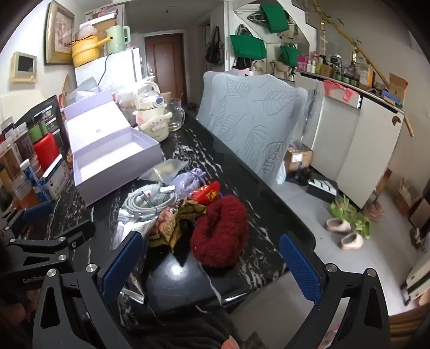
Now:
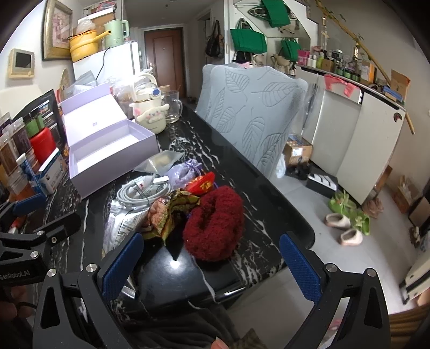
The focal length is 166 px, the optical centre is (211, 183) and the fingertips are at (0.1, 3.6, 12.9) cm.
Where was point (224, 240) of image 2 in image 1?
[230, 247]
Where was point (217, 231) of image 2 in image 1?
[223, 238]
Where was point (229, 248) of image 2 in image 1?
[235, 255]
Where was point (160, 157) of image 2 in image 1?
[165, 166]
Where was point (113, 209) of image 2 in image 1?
[122, 217]
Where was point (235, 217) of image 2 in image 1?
[240, 225]
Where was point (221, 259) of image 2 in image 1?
[227, 265]
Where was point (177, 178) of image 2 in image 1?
[182, 187]
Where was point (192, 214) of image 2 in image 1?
[198, 223]
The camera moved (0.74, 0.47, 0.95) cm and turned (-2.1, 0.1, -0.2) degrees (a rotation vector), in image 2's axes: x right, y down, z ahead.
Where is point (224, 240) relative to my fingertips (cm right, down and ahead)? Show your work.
In image 1: (230, 247)
Lens distortion: small
Corrected for the turn = (230, 247) rotated by (2.1, -0.1, 0.2) degrees = (229, 240)
Shift in x = 229 − 224 = 5 px, too small to triangulate
Depth ≈ 17.7 cm
Right of the camera ≈ 1.5 cm
Down from the camera ≈ 6.4 cm
From the fingertips = (right, down, depth) − fingertips = (1.5, 6.4, 17.7) − (0.1, 3.6, 12.9) = (1.4, 2.8, 4.8) cm
If I closed now, would that point be between the fingertips? no
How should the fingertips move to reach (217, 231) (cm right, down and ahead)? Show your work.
In image 1: (223, 238)
Lens distortion: small
Corrected for the turn = (223, 238) rotated by (2.1, -0.1, 0.2) degrees = (222, 231)
Shift in x = 222 − 217 = 5 px, too small to triangulate
Depth ≈ 17.8 cm
Right of the camera ≈ 0.6 cm
Down from the camera ≈ 5.3 cm
From the fingertips = (right, down, depth) − fingertips = (0.6, 5.3, 17.8) − (0.1, 3.6, 12.9) = (0.5, 1.7, 4.9) cm
If I closed now, would that point be between the fingertips? no
